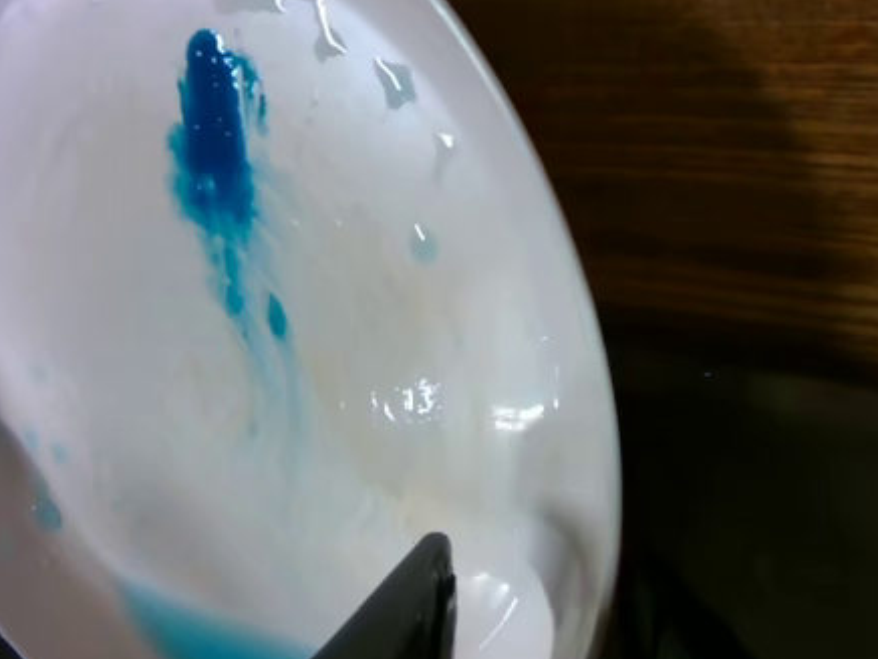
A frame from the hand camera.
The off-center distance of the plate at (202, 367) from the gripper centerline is 6.7 centimeters to the left.
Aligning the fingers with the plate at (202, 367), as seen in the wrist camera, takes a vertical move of 1.0 centimeters up.
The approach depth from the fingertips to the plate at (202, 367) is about 4.2 centimeters.
